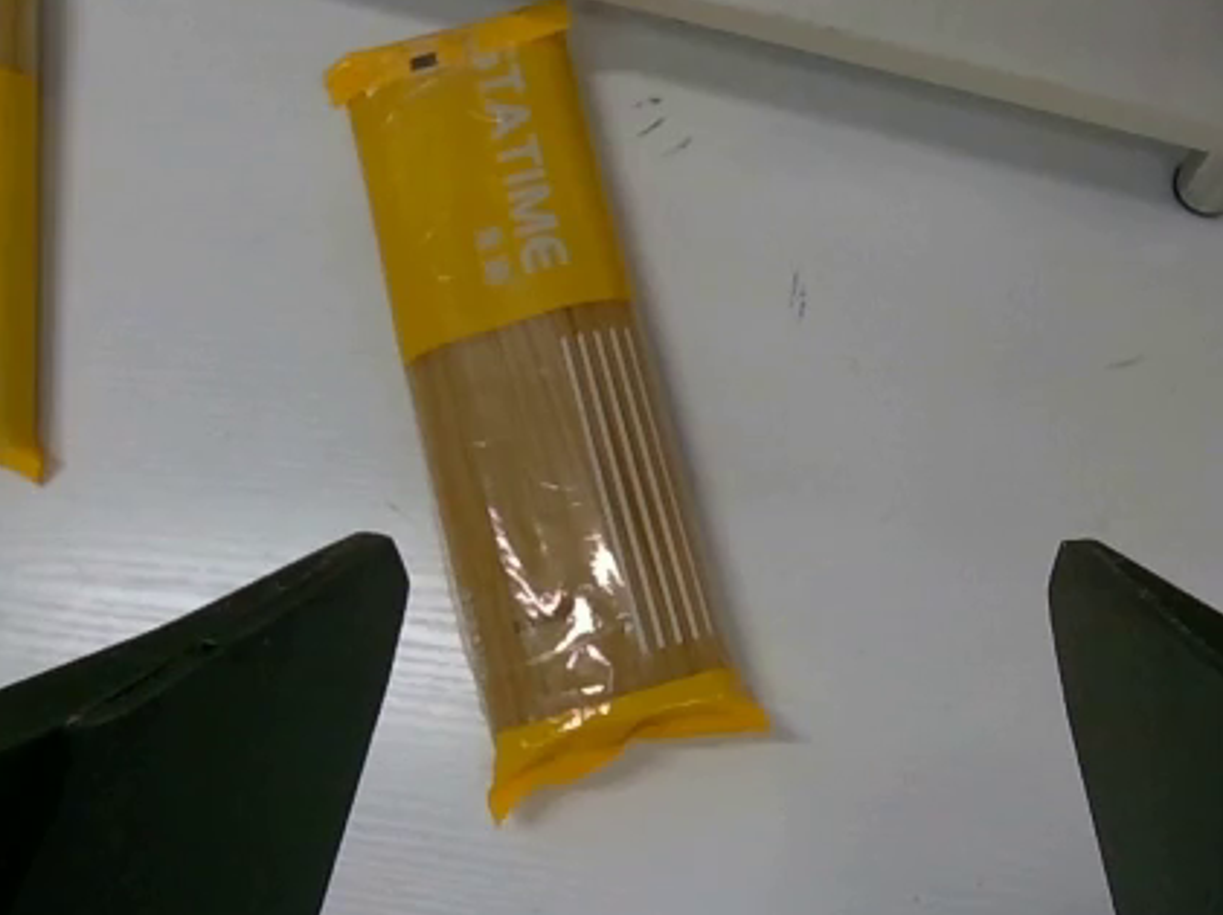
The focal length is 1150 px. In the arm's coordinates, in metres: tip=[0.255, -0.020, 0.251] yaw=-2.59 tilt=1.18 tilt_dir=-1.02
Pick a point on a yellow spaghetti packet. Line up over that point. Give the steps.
Yellow spaghetti packet: pixel (556, 474)
Where the gripper would land: (755, 690)
Offset right in the image ≈ -0.065 m
Offset up in the image ≈ 0.066 m
Image right, in the arm's axes = (cos(yaw), sin(yaw)) = (cos(-2.59), sin(-2.59)) = (-0.852, -0.524)
Image up, in the arm's axes = (-sin(yaw), cos(yaw)) = (0.524, -0.852)
Move = offset right × image right + offset up × image up = -0.065 × (-0.852, -0.524) + 0.066 × (0.524, -0.852) = (0.090, -0.022) m
Goal = tip + move = (0.255, -0.020) + (0.090, -0.022) = (0.345, -0.042) m
Length of the move = √(0.090² + (-0.022)²) = 0.093 m
Lined up before the move (within 0.02 m)? 0.093 ≥ 0.02, so no
